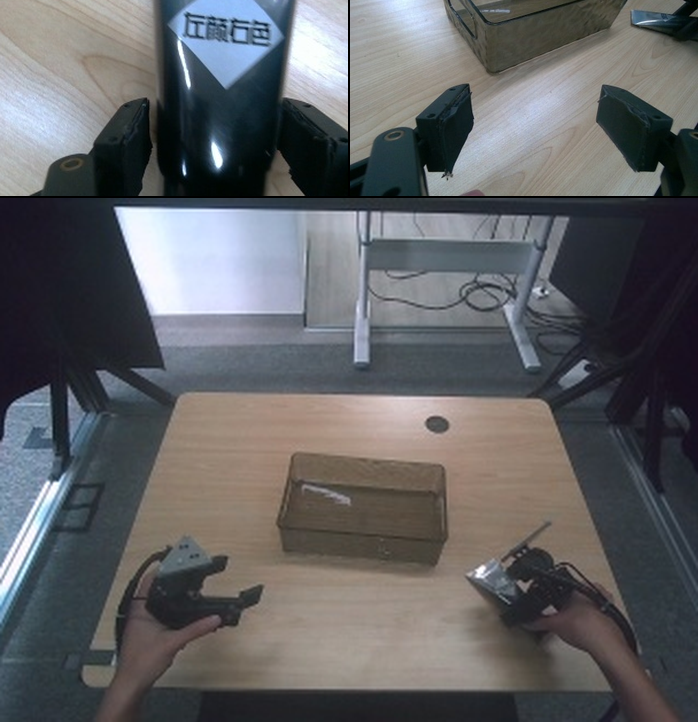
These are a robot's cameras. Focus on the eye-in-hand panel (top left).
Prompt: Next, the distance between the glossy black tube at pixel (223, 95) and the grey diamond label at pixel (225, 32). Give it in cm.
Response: 1.8

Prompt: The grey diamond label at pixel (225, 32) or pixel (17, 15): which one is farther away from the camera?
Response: pixel (17, 15)

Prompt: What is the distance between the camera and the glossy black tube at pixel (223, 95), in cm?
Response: 7.1

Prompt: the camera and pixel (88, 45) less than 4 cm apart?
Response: no

